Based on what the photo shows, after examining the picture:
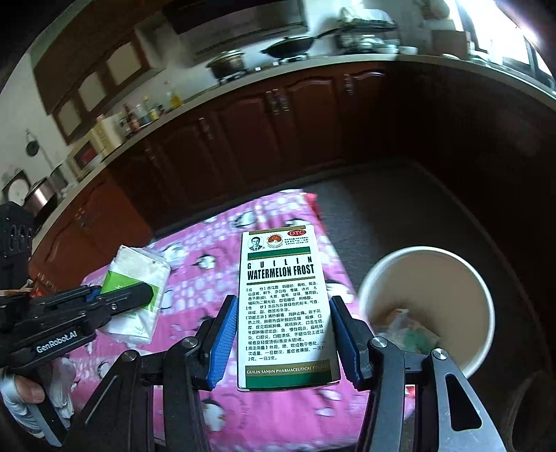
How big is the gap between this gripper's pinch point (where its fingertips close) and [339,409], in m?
0.112

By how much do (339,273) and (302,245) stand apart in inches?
6.99

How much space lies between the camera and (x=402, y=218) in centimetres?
100.2

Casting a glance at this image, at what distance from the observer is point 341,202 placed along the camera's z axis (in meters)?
1.228

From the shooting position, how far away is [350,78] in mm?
891

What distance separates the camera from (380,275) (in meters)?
0.366

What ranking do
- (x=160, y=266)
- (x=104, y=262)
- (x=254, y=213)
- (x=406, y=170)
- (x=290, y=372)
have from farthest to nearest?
(x=406, y=170) > (x=104, y=262) > (x=254, y=213) > (x=160, y=266) > (x=290, y=372)

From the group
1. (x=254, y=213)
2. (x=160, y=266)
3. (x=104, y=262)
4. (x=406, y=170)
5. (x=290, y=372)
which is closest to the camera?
(x=290, y=372)

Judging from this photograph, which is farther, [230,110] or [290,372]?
[230,110]

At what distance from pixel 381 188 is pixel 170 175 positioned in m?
1.342

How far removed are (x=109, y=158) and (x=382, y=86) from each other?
1.807 meters

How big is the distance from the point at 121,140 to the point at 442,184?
7.446 feet

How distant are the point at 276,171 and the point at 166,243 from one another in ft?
3.231

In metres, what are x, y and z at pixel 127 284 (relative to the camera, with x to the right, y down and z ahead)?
(-0.126, 0.031, 0.143)

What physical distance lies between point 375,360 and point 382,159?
5.075 ft

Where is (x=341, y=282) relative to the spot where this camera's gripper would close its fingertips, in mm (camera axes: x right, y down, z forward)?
(83, 11, 152)

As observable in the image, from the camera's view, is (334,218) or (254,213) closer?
(254,213)

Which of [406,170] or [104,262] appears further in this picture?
[406,170]

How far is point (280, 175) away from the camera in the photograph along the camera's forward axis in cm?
133.2

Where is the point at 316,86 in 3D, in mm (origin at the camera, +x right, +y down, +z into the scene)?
(202, -885, 931)

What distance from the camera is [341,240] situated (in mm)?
1047

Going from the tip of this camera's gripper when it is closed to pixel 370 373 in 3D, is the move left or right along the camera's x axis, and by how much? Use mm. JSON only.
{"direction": "right", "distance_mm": 33}

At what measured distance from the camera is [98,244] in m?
0.933

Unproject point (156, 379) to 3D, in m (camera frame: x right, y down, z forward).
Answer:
(-0.049, 0.052, 0.063)

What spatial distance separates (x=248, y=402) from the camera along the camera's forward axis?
17.2 cm

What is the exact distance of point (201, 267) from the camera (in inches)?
15.21

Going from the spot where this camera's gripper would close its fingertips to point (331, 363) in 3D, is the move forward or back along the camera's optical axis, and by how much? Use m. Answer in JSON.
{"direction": "back", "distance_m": 0.038}
